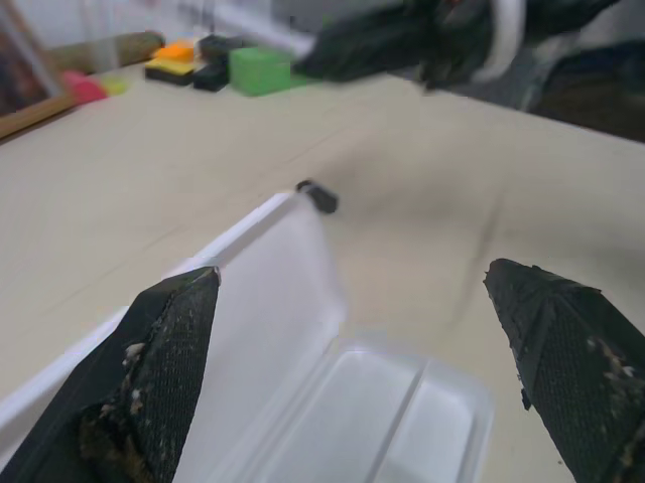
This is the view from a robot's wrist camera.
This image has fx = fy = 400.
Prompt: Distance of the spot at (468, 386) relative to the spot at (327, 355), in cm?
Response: 8.2

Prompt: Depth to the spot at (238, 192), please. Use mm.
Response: 364

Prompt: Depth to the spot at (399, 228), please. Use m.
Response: 0.336

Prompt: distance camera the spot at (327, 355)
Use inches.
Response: 9.1

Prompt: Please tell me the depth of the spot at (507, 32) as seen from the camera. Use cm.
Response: 18.7

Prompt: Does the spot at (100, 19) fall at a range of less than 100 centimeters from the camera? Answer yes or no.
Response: Yes.

